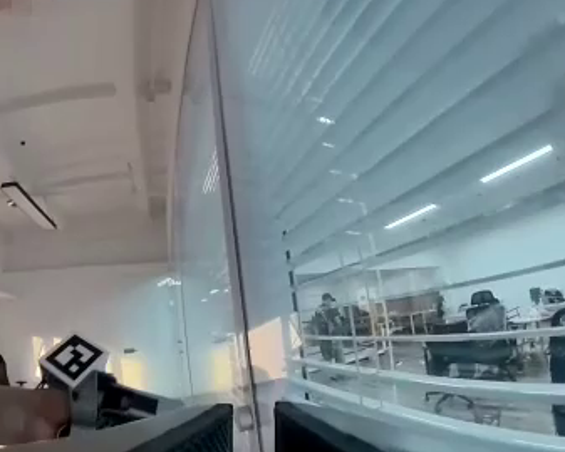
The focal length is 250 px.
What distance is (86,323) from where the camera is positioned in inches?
128.12

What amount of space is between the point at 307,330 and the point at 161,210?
4.82 metres

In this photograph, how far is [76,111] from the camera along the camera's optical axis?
2.12m

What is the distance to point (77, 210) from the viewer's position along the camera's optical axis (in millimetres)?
3578

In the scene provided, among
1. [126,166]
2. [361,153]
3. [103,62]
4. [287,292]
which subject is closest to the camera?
[361,153]

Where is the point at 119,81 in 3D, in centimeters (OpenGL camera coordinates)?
(-145.3, 143.5, -201.7)

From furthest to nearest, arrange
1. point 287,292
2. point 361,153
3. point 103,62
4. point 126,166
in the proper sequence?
point 126,166 → point 103,62 → point 287,292 → point 361,153

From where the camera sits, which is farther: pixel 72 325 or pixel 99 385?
pixel 72 325

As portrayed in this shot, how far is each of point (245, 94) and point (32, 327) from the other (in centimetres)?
508.9

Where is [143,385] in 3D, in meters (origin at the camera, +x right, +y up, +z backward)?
(-2.312, -2.610, -3.268)

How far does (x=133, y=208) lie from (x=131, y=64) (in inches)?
113.11

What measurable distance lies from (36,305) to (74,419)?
16.222ft

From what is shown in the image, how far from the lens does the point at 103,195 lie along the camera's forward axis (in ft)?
11.45

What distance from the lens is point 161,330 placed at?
3752 mm

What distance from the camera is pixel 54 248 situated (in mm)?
3438

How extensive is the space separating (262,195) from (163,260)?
4479mm

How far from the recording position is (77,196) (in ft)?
10.77

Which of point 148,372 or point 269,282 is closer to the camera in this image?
point 269,282

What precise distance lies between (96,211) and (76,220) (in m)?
0.50

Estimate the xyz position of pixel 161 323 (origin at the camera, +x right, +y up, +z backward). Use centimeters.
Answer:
(-207.0, -163.6, -379.6)

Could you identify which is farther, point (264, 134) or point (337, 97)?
point (264, 134)

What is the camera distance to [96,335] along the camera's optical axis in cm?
325.8

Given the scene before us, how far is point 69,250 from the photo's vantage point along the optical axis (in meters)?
3.55
